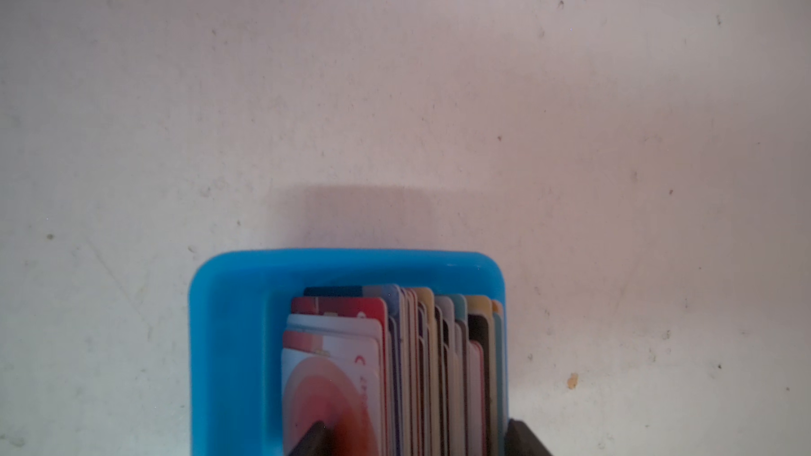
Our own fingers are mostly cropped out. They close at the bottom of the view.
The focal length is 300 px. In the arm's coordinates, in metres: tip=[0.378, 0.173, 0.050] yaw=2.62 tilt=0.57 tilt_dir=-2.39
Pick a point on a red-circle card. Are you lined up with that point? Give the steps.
Red-circle card: pixel (336, 386)
Where the gripper would land: (409, 439)
Error right in the picture: about -0.022 m
Error up in the picture: about 0.018 m
Picture right, in the arm's axes = (cos(yaw), sin(yaw)) = (cos(2.62), sin(2.62)) = (-0.867, 0.498)
Picture up, in the arm's axes = (-sin(yaw), cos(yaw)) = (-0.498, -0.867)
Move = error right * picture right + error up * picture up = -0.022 * (-0.867, 0.498) + 0.018 * (-0.498, -0.867) = (0.010, -0.027) m
Goal = tip + move = (0.378, 0.173) + (0.010, -0.027) = (0.388, 0.146) m
Distance to move = sqrt(0.010^2 + (-0.027)^2) = 0.029 m
Lined up (within 0.02 m)? 0.029 >= 0.02, so no
